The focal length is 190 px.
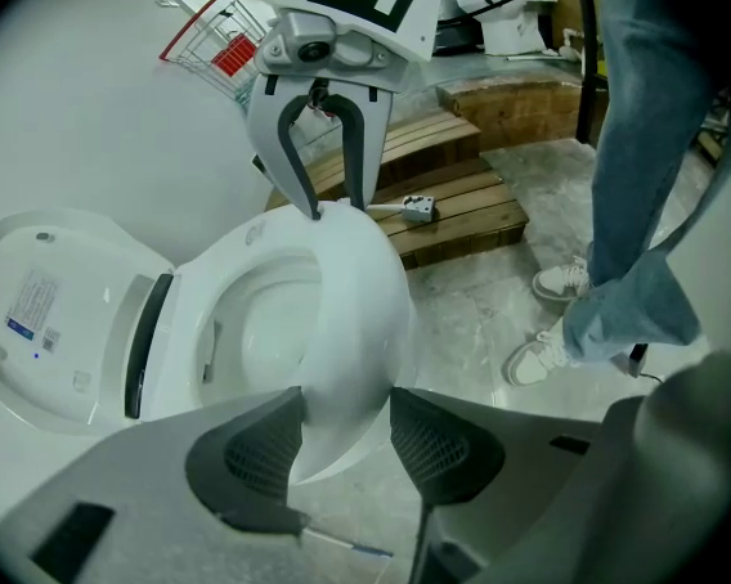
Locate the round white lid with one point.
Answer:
(13, 239)

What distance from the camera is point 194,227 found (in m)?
0.538

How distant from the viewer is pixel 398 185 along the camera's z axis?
701 millimetres

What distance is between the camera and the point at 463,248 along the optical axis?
1.840 ft

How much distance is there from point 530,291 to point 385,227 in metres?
0.491

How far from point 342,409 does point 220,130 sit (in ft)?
4.148

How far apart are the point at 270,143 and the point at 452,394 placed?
1.945ft

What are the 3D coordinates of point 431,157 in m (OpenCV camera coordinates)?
(0.250, -0.491, 0.622)

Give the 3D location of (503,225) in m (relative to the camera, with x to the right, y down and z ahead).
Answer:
(0.393, -0.186, 0.481)

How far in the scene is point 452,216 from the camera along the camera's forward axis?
1.828 ft

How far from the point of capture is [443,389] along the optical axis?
18.79 inches

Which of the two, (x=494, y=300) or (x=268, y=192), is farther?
(x=268, y=192)

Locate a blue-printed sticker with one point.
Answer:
(32, 313)

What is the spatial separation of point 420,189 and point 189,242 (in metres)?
0.835

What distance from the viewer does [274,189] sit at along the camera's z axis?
3.181ft

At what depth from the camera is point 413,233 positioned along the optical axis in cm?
58.8

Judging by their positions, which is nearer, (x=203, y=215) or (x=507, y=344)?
(x=507, y=344)

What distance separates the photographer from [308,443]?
0.091 metres

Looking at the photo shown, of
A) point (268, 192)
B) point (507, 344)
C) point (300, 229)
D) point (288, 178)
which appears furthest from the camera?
point (268, 192)

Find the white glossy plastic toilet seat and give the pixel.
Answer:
[348, 340]
